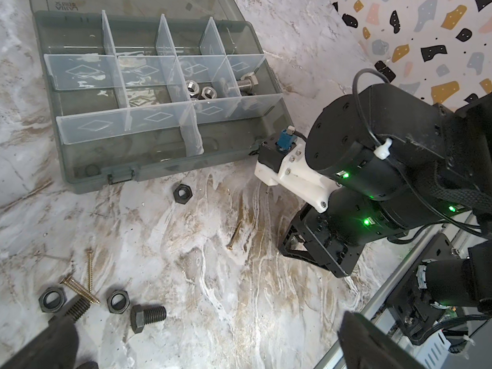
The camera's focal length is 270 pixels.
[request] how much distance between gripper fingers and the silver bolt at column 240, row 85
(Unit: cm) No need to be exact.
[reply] 35 cm
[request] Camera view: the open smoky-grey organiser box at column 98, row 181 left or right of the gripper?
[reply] left
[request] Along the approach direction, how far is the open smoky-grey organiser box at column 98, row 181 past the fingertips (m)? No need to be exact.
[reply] 0.18 m
